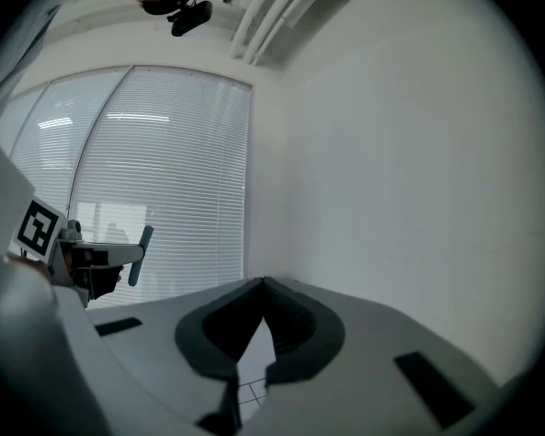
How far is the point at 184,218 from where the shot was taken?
2.167ft

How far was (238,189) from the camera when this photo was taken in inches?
31.78

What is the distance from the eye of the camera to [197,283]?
2.163 ft

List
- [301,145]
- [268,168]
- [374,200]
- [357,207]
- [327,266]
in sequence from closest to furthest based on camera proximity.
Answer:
[374,200]
[357,207]
[327,266]
[301,145]
[268,168]

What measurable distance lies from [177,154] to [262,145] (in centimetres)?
54.1

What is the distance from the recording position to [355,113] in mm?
478

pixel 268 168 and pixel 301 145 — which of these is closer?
pixel 301 145

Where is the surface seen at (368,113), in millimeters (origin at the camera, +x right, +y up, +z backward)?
(402, 424, -427)

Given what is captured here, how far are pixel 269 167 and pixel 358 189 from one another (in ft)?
1.87

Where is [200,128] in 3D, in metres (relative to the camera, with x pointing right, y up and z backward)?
(-0.448, 0.566, -0.715)

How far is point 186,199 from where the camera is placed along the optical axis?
670mm

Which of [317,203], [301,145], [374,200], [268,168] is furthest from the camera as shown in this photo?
[268,168]

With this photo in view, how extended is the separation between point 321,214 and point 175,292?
0.87 m

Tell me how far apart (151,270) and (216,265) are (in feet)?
1.17

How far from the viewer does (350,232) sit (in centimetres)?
52.7

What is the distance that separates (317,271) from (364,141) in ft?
2.06

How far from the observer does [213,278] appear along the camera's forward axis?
2.308 ft

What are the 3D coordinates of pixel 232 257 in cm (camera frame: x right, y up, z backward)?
(-22.9, -22.5, -76.1)

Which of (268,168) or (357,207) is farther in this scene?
(268,168)

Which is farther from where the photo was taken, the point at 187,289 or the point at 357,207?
the point at 187,289

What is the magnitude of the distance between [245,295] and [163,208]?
0.77 meters

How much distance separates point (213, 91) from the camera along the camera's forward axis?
0.76 meters

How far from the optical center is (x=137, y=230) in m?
0.54
